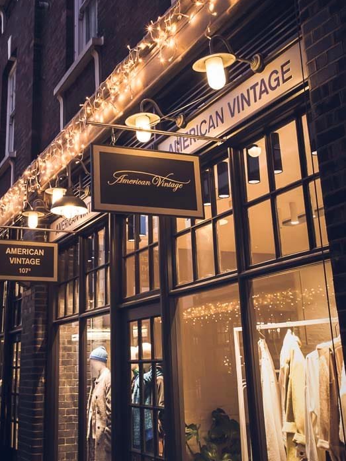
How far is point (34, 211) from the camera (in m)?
7.723
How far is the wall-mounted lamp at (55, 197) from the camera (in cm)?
691.4
